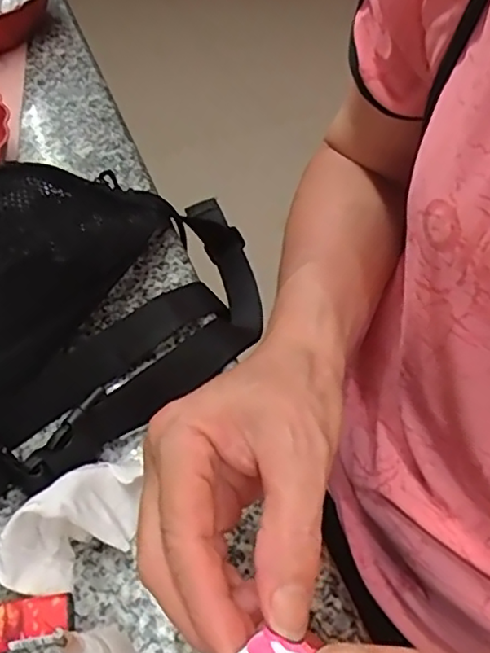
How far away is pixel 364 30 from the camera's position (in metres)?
0.31

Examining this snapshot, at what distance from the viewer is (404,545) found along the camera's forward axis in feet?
1.16

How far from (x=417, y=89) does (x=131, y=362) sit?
0.21m

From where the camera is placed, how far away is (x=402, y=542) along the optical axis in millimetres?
354

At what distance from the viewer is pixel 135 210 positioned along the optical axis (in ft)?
1.27

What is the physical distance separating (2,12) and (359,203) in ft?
1.48

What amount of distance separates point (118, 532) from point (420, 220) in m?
0.19

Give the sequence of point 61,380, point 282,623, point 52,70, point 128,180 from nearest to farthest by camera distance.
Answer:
1. point 282,623
2. point 61,380
3. point 128,180
4. point 52,70

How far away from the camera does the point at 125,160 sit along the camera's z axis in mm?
483

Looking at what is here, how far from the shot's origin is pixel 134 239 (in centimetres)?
37.9

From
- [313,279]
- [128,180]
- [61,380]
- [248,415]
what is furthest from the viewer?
[128,180]

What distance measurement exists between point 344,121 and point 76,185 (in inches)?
6.69

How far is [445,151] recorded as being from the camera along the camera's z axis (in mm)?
232

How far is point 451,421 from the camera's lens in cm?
29.3

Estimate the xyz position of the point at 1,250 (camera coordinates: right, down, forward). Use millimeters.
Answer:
(-123, -39, 293)

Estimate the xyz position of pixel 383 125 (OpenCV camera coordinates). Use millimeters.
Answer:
(77, -113, 343)

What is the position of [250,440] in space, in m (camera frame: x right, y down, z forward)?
(0.001, 0.040, 0.219)

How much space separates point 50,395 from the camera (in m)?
0.33

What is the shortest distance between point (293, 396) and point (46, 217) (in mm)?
185

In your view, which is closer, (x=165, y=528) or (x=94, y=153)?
(x=165, y=528)

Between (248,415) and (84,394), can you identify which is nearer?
(248,415)

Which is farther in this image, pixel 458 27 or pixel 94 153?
pixel 94 153

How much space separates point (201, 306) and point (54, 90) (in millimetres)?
324
